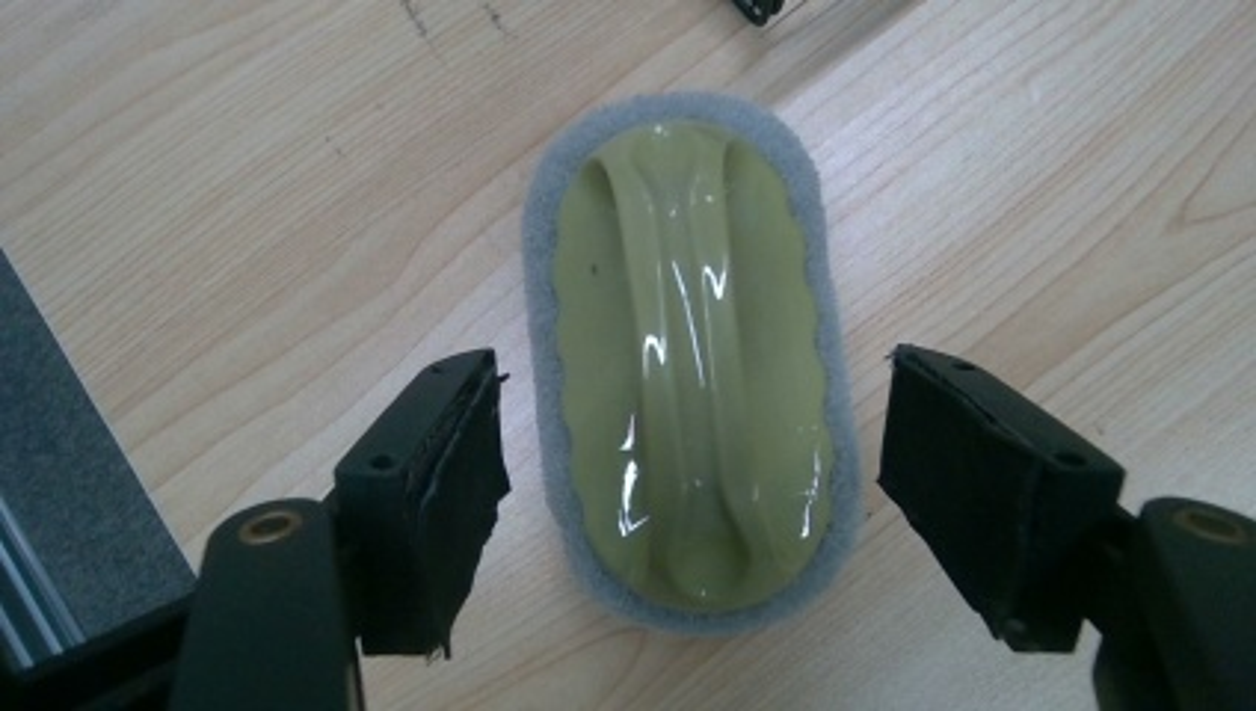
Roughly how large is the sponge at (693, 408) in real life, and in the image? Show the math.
Actual size ≈ 15.1 cm
Edge pixels: (654, 96), (721, 631)
Size in pixels = √((721 − 654)² + (631 − 96)²) = 539 px
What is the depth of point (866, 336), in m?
0.180
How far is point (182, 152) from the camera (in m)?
0.205
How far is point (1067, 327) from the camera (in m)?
0.175
